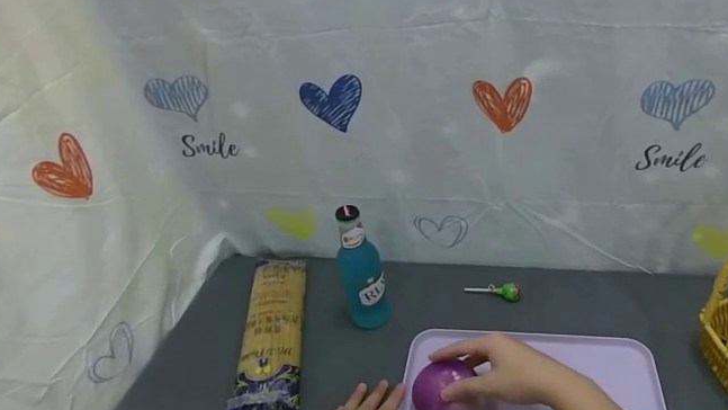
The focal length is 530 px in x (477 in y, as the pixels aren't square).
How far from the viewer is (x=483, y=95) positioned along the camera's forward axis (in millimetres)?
612

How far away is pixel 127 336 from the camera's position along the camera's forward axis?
29.15 inches

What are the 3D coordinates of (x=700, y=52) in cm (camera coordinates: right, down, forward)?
(36.2, -18.2, 51.5)

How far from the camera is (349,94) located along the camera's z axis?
0.663m

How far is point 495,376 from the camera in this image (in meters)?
0.532

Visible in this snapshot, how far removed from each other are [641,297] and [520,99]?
364 mm

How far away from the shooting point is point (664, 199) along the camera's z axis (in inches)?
25.50

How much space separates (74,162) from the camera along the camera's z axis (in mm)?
646

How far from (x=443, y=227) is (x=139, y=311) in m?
0.415

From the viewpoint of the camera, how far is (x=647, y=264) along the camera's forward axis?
2.400 ft

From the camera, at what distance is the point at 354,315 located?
73.8cm

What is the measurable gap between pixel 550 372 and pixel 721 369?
0.243 meters

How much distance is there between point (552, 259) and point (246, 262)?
0.491 metres

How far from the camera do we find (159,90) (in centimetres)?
73.3

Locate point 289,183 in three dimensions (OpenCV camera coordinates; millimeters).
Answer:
(-104, -35, 798)

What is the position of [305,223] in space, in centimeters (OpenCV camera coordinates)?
(-8.5, 2.9, 84.6)

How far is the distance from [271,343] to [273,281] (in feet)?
0.372

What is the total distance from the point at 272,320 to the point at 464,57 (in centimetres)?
45.1
